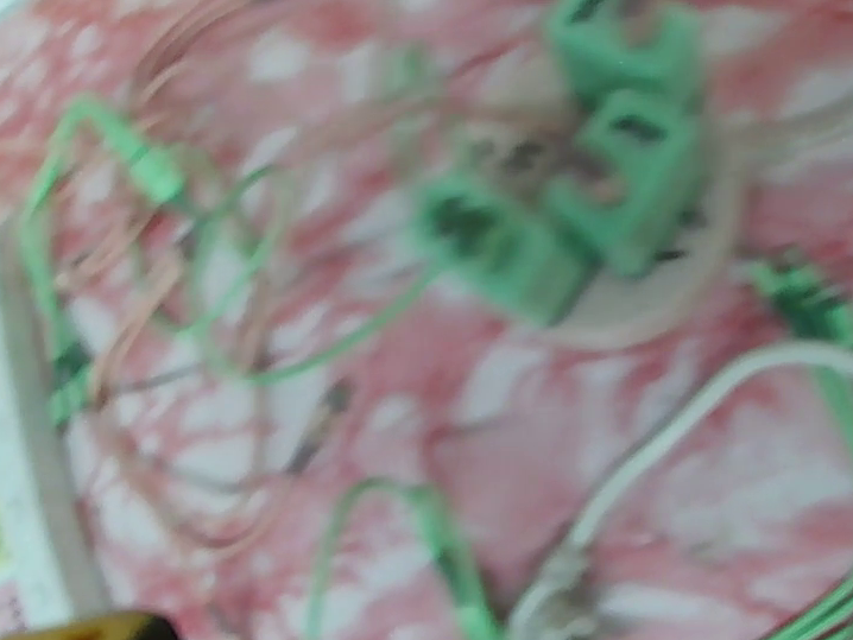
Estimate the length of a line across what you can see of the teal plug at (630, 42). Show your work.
Actual span ~ 4.3 cm
Opposite edges: (546, 41), (700, 43)
Span in pixels = sqrt((700 - 546)**2 + (43 - 41)**2) = 154 px
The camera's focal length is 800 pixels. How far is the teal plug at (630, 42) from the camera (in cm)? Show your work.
Depth = focal length * actual span / span in pixels = 800 * 4.3 / 154 = 22.3 cm
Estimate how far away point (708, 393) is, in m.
0.238
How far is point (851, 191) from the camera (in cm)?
25.5
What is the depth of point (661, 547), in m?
0.247
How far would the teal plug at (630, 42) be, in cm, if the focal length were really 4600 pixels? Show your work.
Depth = focal length * actual span / span in pixels = 4600 * 4.3 / 154 = 128.4 cm
